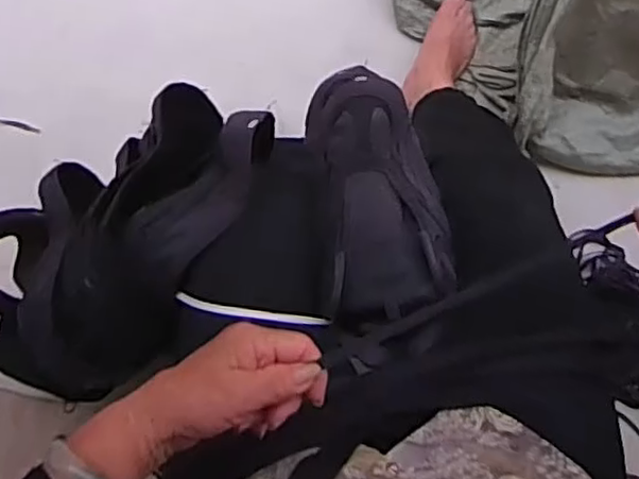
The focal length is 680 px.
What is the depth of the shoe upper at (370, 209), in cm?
60.9
